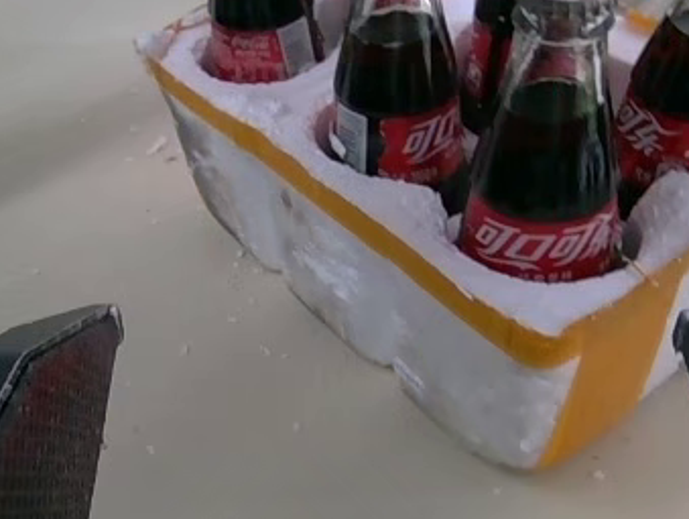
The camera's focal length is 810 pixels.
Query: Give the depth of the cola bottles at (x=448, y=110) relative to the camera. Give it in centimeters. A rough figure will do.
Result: 30 centimeters.
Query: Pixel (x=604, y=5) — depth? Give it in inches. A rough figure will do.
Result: 9 inches.
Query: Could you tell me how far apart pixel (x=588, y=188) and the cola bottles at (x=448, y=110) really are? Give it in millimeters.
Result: 72 millimeters.
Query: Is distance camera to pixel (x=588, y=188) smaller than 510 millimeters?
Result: Yes.
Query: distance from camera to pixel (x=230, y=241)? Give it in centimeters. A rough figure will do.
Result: 43 centimeters.
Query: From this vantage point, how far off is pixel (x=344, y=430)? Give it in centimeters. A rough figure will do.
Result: 34 centimeters.
